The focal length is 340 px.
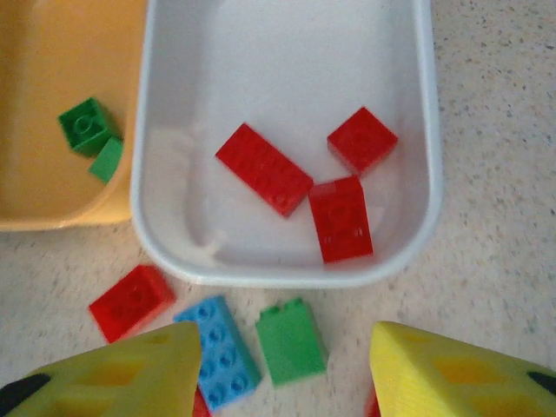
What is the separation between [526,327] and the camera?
0.201 meters

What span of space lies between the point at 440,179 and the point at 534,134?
0.111 metres

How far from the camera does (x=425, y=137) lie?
0.169 meters

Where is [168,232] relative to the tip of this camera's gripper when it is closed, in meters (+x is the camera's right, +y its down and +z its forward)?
(-0.066, -0.023, 0.107)

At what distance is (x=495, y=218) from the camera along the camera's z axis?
0.214 m

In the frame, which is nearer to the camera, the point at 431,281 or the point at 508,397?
the point at 508,397

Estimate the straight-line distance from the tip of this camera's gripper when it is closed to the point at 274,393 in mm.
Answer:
152

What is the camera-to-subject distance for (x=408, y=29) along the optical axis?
0.195m

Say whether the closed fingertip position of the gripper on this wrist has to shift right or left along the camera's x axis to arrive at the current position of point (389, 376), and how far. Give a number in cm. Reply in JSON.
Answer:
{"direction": "right", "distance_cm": 2.4}

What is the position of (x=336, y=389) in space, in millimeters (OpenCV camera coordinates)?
(36, 112, 213)

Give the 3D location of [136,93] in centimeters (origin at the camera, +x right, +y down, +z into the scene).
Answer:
(-8.4, -7.0, 19.9)

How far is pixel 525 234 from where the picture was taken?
0.209 meters

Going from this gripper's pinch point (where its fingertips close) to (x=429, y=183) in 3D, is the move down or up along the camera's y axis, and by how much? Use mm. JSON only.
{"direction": "up", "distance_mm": 48}

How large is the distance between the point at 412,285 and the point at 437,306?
19mm

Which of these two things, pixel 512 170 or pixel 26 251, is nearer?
pixel 512 170

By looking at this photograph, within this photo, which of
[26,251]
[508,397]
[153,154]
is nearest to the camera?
[508,397]

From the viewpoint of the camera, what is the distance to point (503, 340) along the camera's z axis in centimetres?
20.2

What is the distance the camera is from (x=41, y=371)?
0.213ft

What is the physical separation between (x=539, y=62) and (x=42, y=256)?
1.279 feet

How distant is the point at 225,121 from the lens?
25.8 cm

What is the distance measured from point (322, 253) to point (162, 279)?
11.5 cm

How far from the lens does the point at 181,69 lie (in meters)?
0.237

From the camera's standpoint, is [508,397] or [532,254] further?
[532,254]

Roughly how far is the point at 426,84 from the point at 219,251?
0.165m

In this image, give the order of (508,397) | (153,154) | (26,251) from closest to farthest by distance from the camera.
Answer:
(508,397)
(153,154)
(26,251)

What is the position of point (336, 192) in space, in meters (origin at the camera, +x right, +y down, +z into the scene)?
(0.035, -0.012, 0.206)

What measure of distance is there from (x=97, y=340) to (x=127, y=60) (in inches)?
8.67
